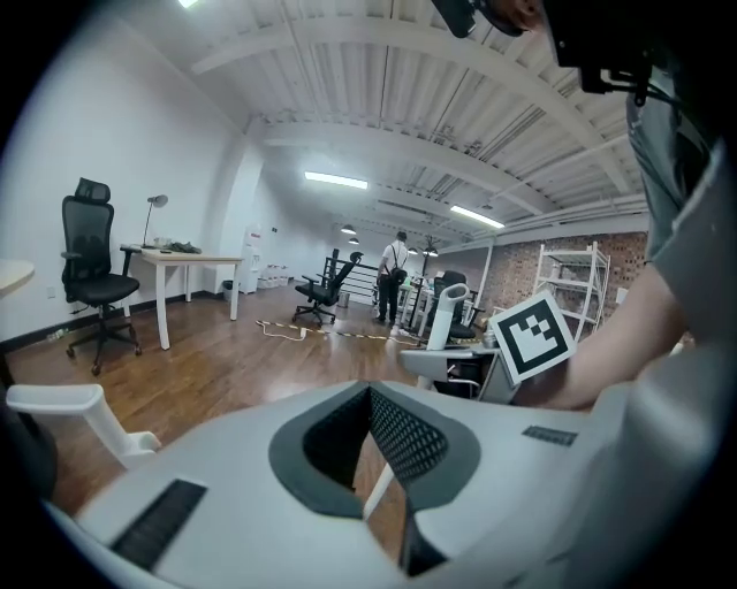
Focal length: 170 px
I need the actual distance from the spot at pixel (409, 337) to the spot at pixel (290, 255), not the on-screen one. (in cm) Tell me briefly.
About 711 centimeters.
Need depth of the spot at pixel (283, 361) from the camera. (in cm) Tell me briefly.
It's roughly 232 centimeters from the lens.
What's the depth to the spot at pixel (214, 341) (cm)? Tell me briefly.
219 centimeters.
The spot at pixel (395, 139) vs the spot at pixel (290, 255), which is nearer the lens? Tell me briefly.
Going with the spot at pixel (395, 139).
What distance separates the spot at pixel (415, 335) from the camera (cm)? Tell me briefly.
Its depth is about 494 centimeters.
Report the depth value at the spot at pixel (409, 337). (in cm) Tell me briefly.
Depth: 465 centimeters.
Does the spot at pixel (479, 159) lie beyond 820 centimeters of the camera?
no
